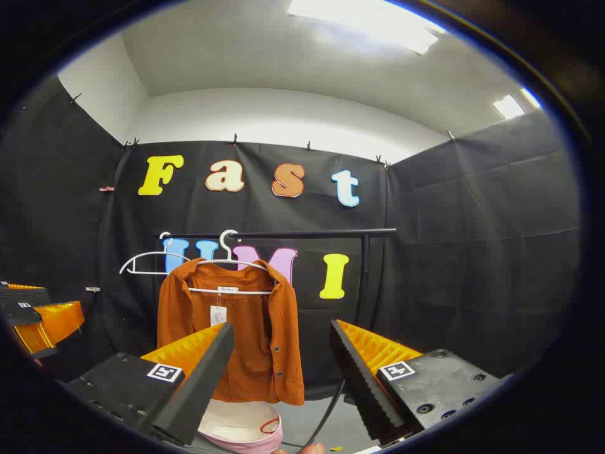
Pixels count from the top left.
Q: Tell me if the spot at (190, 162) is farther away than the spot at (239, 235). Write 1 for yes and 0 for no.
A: 1
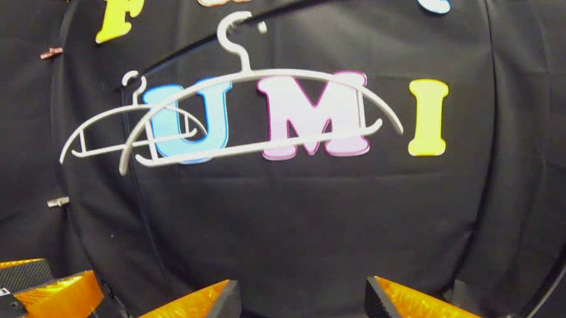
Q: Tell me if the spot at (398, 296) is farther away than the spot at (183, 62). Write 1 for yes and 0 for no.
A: 0
